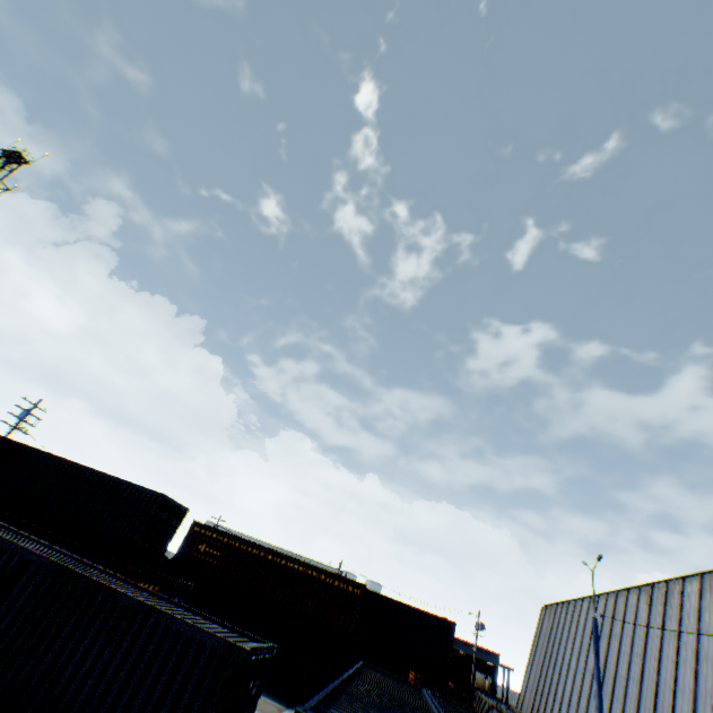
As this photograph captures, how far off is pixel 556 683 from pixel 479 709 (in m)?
7.30

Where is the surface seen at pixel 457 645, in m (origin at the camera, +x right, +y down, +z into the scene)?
(14.31, 41.60, 51.16)

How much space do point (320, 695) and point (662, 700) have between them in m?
21.8

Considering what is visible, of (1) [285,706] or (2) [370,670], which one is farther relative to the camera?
(1) [285,706]

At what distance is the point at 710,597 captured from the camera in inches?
669

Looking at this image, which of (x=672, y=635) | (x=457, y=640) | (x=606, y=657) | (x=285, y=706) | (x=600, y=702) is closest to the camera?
(x=600, y=702)

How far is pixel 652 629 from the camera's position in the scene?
19868 mm

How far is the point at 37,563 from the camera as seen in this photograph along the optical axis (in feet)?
29.4

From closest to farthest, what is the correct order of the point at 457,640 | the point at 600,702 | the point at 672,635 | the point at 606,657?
the point at 600,702, the point at 672,635, the point at 606,657, the point at 457,640

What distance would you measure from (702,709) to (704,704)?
22 cm

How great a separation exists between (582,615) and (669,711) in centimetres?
1326

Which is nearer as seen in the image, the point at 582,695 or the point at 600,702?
the point at 600,702

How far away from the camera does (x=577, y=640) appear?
1077 inches

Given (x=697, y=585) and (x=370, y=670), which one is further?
(x=697, y=585)

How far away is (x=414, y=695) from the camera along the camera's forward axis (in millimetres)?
11441

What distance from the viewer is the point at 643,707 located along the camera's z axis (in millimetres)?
18088

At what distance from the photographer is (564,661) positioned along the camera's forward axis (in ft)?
91.8

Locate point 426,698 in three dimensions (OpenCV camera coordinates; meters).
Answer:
(2.23, 11.03, 11.46)

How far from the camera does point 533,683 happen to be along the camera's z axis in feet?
104

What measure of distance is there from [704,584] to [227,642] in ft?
75.0

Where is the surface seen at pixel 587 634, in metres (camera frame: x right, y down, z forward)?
(16.99, 20.68, 26.43)

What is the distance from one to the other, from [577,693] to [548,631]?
33.2 ft

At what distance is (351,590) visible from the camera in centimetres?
2124
